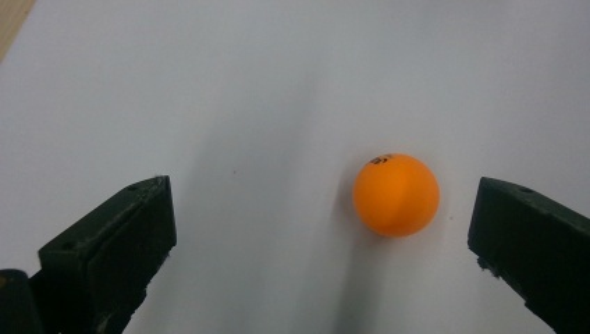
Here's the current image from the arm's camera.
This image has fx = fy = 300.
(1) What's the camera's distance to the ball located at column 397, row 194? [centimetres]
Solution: 13.4 cm.
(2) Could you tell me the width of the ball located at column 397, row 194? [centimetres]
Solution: 3.9 cm.
